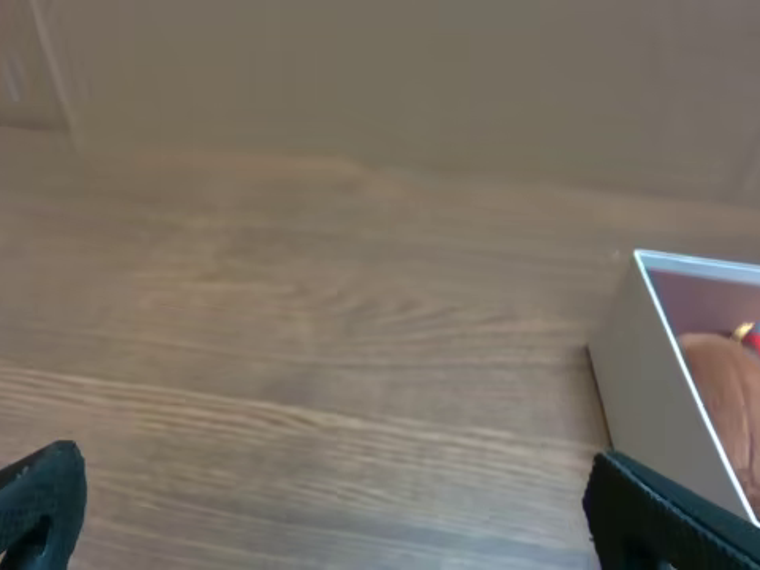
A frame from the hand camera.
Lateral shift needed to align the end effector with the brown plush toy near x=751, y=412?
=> 20.6 cm right
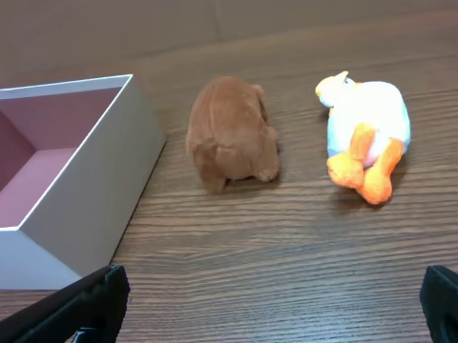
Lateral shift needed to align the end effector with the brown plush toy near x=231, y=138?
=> 3.5 cm left
